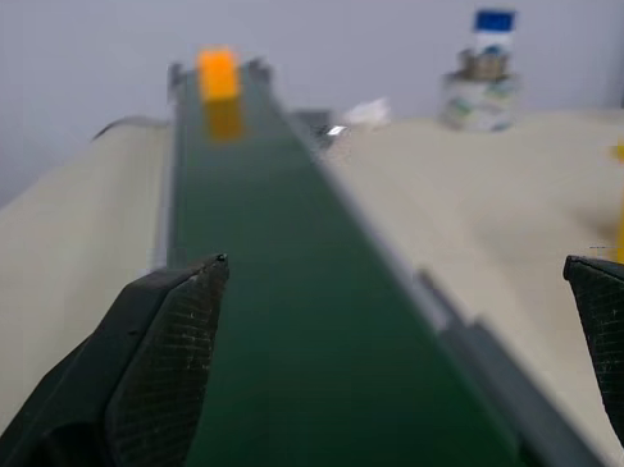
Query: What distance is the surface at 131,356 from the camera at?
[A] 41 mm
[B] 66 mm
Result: B
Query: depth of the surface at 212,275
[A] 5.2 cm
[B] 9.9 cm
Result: B
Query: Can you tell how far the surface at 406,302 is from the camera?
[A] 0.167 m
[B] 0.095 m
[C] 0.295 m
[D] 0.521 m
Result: A
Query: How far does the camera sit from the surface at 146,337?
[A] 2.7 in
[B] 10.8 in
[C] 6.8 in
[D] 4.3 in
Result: A
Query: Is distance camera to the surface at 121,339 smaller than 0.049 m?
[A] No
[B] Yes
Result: A
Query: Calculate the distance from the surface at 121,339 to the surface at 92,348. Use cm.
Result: 0.4 cm
